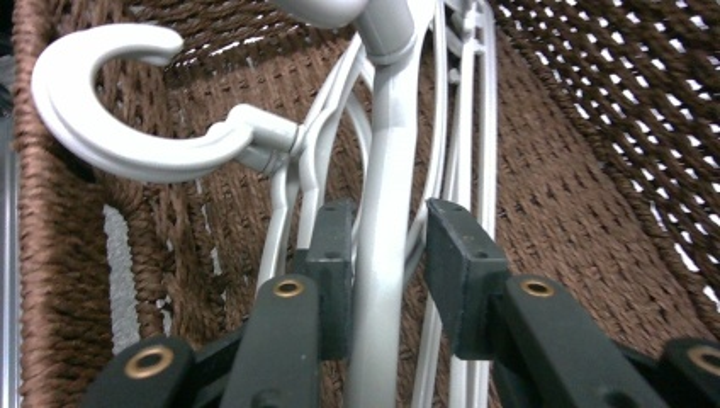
Of the two, the curled hook at [102, 128] and the surface at [646, 90], the one nearest the camera is the curled hook at [102, 128].
Checking the surface at [459, 349] against the surface at [590, 243], the one with less depth is the surface at [459, 349].
In camera coordinates, the surface at [151, 28] has a depth of 0.134 m.
